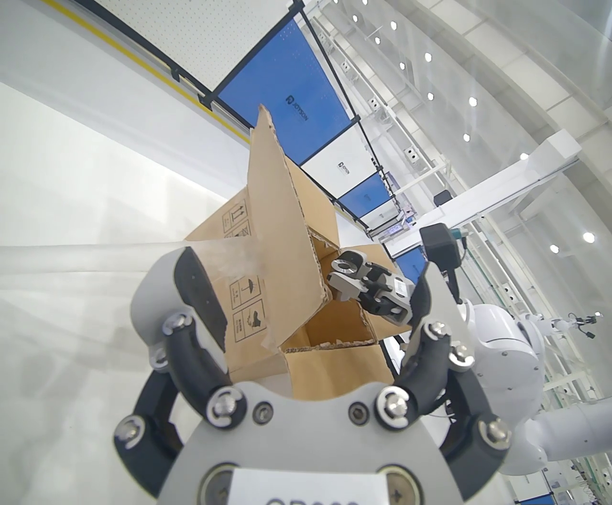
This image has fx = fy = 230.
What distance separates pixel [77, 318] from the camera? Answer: Approximately 22.8 centimetres.
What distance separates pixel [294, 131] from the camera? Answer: Approximately 269.7 centimetres.
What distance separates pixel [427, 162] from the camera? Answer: Approximately 654.1 centimetres.
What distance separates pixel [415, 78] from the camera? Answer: Approximately 647.2 centimetres.
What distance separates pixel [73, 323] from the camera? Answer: Approximately 22.3 centimetres.
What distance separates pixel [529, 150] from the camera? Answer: Approximately 530.1 centimetres.
